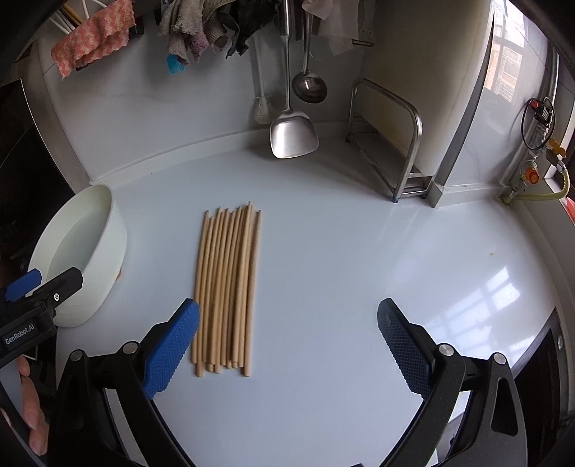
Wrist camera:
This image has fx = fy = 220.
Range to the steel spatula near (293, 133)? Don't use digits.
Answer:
Thirty-eight centimetres.
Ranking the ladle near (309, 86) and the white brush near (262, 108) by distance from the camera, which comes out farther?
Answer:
The white brush.
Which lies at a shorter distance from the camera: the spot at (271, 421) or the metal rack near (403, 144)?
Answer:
The spot at (271, 421).
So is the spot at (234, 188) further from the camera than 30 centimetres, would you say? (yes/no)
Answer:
Yes.
